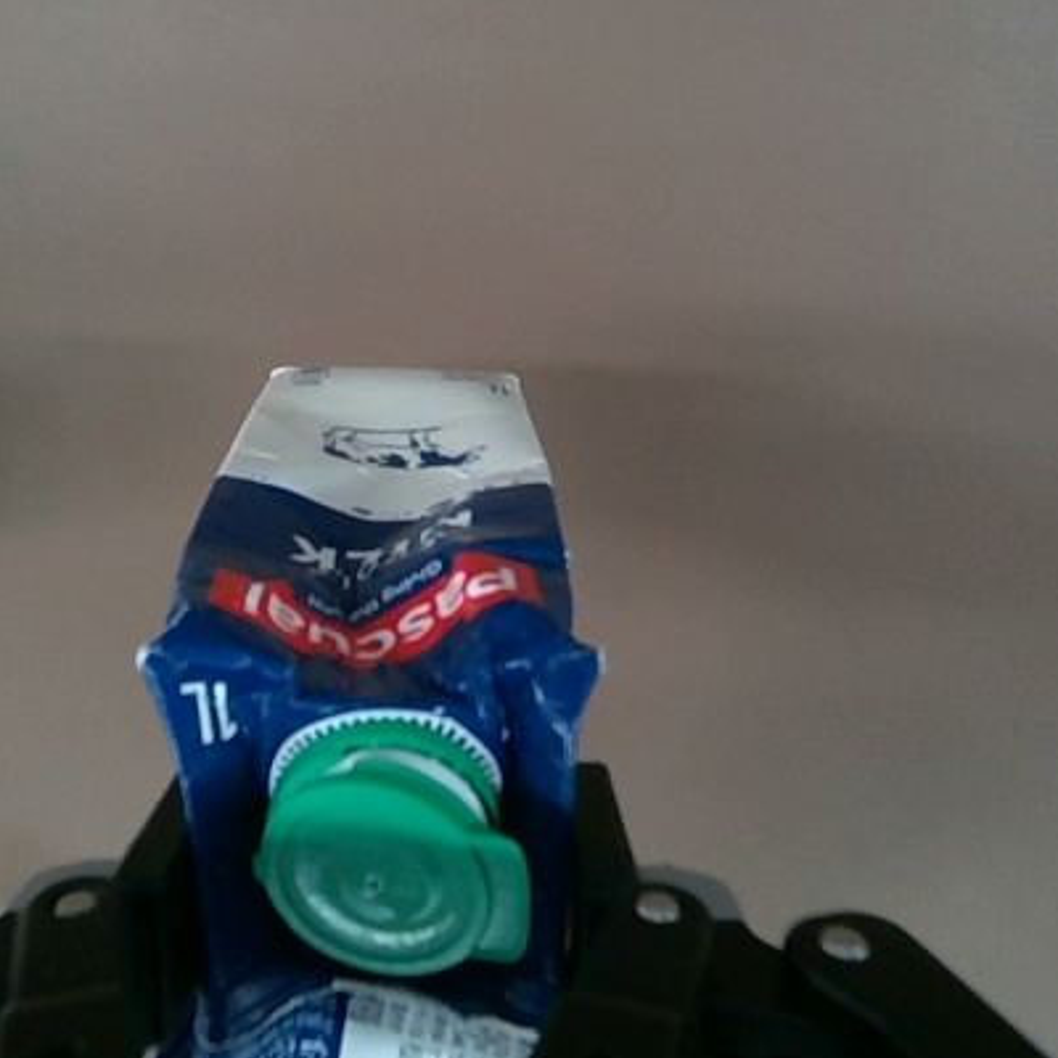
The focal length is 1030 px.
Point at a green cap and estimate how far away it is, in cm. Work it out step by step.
Position in the image: (384, 863)
Opposite edges: (367, 713), (407, 974)
Span in the image = √((407 - 367)² + (974 - 713)²) = 264 px
Real span ≈ 3.3 cm
Depth = focal length × real span / span in the image = 1030 × 3.3 / 264 = 12.9 cm
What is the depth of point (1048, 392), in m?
0.54
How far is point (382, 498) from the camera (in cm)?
19.6
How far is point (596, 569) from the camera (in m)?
0.57
